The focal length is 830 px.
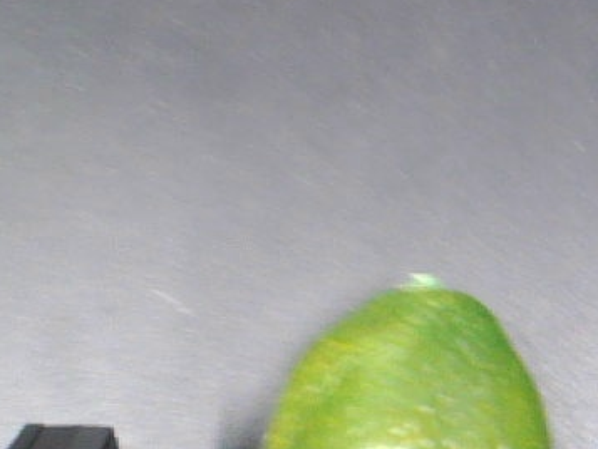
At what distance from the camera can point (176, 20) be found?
7.37 inches

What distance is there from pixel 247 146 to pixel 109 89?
3.3 centimetres

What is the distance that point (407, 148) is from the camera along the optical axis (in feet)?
0.57

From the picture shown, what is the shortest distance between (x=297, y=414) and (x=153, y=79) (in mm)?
90

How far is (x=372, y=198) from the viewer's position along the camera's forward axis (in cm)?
17.2

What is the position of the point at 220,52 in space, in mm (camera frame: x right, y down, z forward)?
(-17, -37, 184)

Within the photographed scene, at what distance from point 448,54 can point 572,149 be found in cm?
3.4

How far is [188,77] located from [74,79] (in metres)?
0.03

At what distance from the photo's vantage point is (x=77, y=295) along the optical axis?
0.562 ft

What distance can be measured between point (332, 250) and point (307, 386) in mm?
46

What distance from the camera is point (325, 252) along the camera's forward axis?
169 millimetres

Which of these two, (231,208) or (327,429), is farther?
(231,208)

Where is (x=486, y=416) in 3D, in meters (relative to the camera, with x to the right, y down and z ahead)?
(0.027, 0.028, 0.117)

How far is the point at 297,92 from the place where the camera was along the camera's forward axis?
0.18m

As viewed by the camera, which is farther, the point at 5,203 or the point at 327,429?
the point at 5,203

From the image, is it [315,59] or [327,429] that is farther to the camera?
[315,59]

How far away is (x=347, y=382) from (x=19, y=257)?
84mm

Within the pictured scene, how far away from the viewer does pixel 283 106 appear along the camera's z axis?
0.18 metres

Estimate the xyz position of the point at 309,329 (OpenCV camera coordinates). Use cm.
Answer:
(0.2, 2.1, 16.4)

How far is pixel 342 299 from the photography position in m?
0.17

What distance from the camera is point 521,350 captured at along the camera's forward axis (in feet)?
0.52
